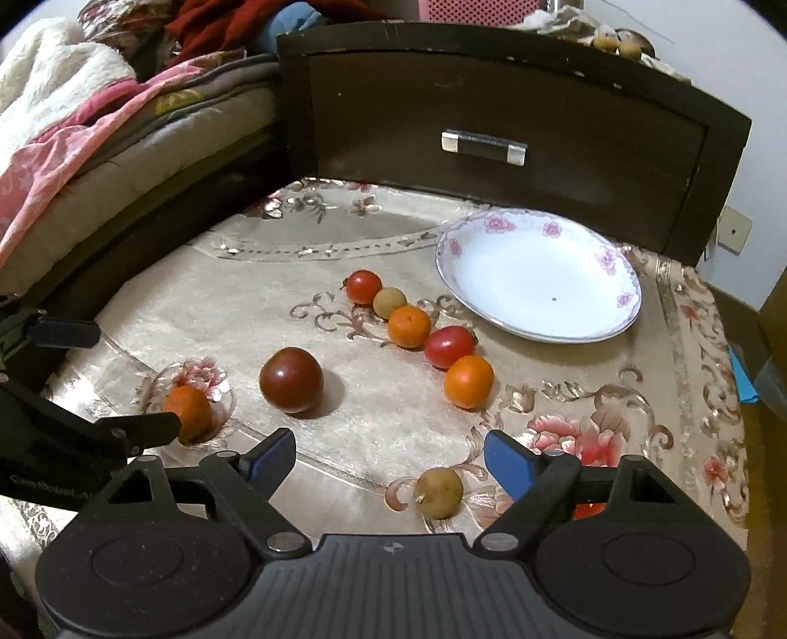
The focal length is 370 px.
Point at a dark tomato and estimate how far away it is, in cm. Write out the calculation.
Position in the image: (362, 285)
Opposite edges: (352, 301), (371, 272)
Apparent size = √((371 - 352)² + (301 - 272)²) = 35 px
True size ≈ 2.8 cm
Depth = focal length × true size / apparent size = 370 × 2.8 / 35 = 29.6 cm
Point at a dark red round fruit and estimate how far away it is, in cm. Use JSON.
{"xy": [290, 378], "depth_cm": 21.0}
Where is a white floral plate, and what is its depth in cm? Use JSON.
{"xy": [536, 274], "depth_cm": 30.7}
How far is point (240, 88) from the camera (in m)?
0.341
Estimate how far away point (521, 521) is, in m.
0.062
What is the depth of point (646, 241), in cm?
31.8
